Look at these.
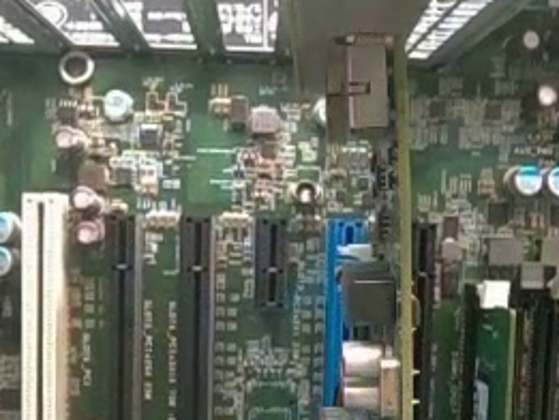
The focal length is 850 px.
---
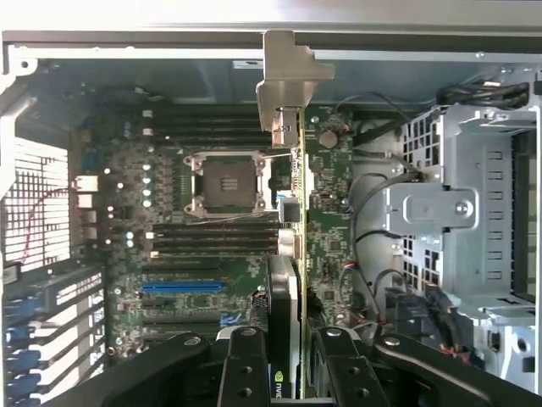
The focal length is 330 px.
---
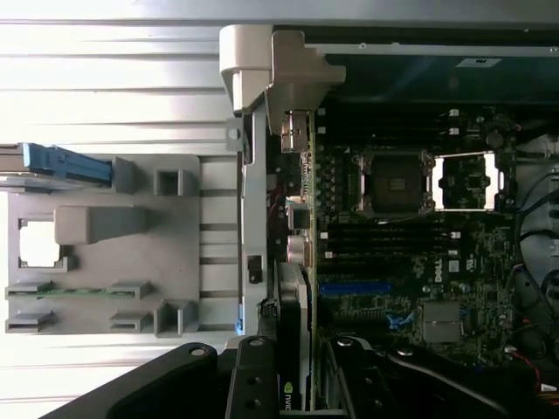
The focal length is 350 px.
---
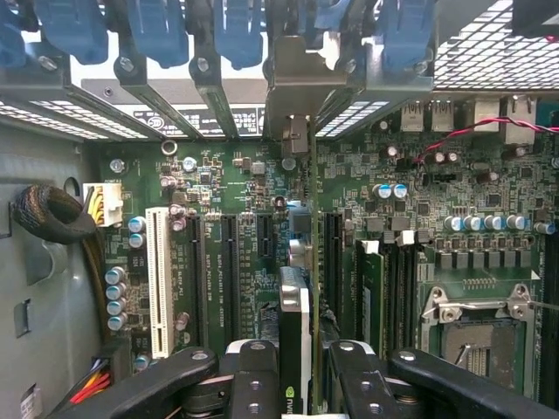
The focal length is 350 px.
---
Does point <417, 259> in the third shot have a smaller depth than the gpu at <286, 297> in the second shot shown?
no
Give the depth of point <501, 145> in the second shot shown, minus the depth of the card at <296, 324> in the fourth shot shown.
18.6 centimeters
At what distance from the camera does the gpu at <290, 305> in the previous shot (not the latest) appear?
13.3 centimeters
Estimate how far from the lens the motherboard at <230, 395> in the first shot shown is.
23.8 centimeters
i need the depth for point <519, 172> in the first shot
23.3 centimeters
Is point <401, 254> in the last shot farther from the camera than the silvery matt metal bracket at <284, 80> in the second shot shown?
yes
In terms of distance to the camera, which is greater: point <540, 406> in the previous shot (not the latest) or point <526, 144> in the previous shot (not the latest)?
point <526, 144> in the previous shot (not the latest)
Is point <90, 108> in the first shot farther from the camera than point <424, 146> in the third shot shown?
no
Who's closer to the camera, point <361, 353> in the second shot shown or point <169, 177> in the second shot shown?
point <361, 353> in the second shot shown
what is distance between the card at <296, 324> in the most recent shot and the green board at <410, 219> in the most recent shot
12.0 centimeters
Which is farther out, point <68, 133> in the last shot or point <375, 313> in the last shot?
point <375, 313> in the last shot
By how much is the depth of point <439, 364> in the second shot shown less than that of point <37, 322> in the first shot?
13.9 centimeters
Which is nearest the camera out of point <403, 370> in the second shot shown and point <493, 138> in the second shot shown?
point <403, 370> in the second shot shown
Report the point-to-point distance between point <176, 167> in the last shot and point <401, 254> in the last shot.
14.5 centimeters
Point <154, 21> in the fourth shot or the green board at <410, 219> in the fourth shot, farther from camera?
the green board at <410, 219> in the fourth shot
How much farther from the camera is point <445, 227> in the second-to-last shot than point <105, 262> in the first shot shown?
15.5 centimeters
